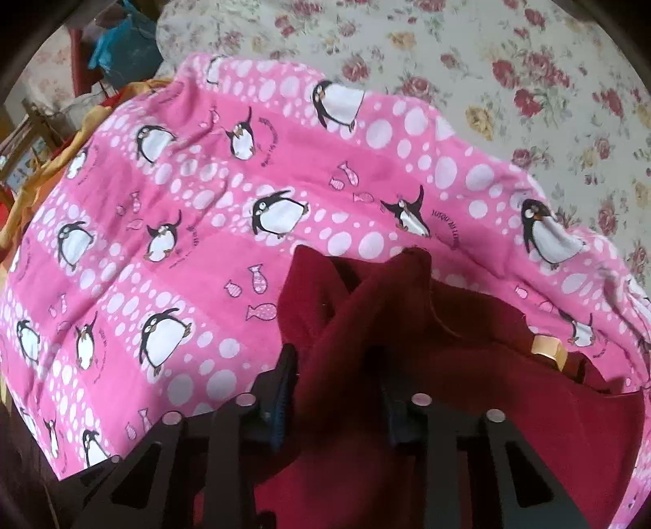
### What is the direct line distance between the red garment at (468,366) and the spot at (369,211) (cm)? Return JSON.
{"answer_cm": 14.2}

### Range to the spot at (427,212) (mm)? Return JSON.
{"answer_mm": 177}

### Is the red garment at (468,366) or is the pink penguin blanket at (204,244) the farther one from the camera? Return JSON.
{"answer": "pink penguin blanket"}

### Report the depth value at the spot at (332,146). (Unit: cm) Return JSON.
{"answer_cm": 18.5}

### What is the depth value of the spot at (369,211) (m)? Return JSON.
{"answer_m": 0.202}

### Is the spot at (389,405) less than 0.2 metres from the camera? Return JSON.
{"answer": true}

